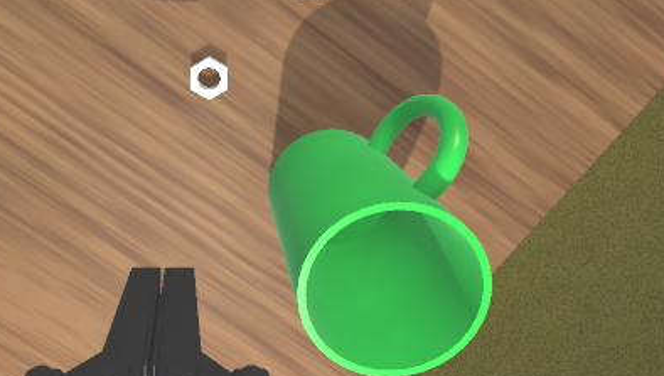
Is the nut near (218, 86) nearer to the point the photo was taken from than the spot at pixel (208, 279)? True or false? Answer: True.
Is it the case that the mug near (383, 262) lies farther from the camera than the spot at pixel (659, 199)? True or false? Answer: False.
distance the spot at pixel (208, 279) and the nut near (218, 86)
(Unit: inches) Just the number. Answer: 5
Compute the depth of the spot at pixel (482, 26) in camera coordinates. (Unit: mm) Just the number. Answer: 279
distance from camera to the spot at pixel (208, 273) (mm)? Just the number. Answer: 295
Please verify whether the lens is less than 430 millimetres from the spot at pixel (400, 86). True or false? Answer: True.
